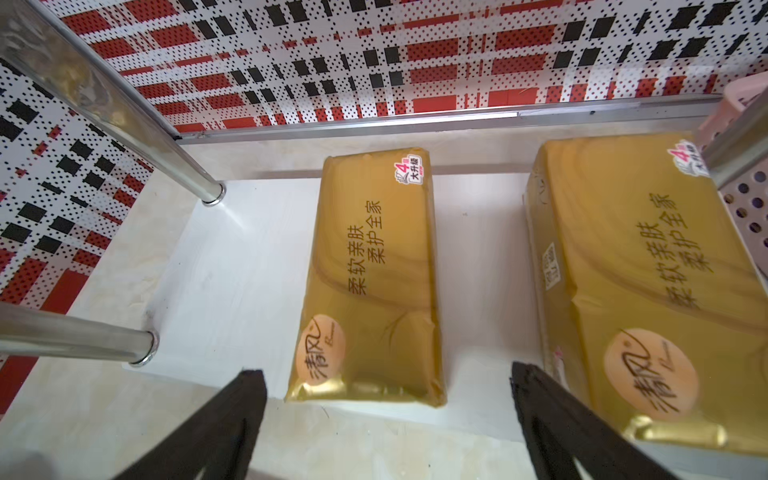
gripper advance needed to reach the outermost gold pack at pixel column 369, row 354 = 1.3 in
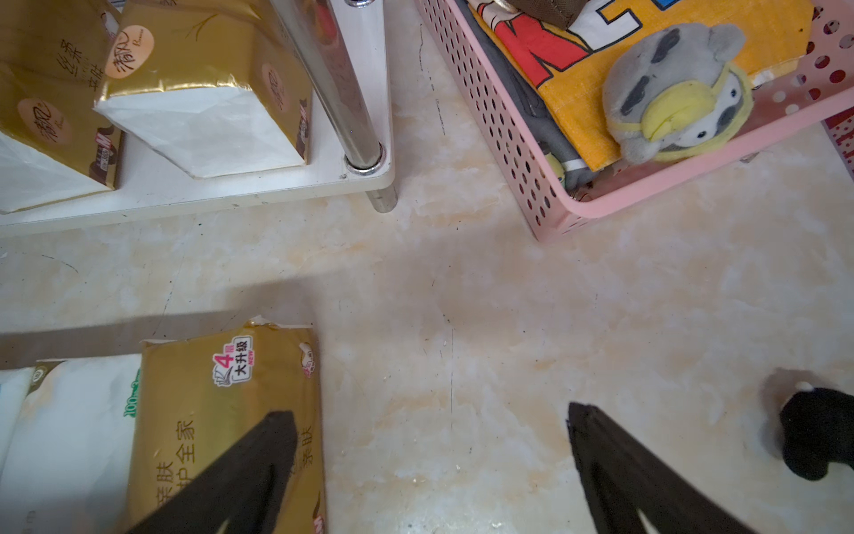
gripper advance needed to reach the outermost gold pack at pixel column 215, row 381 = 2.4 in
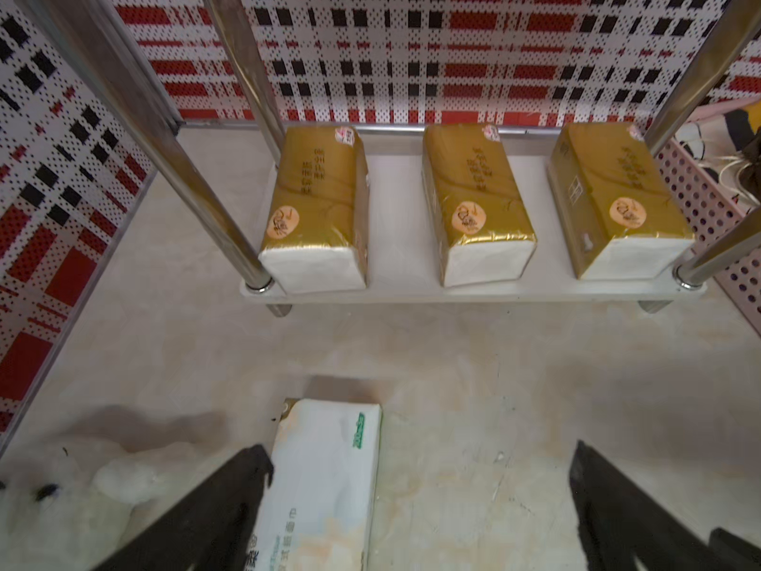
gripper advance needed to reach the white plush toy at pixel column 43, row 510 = 3.0 in
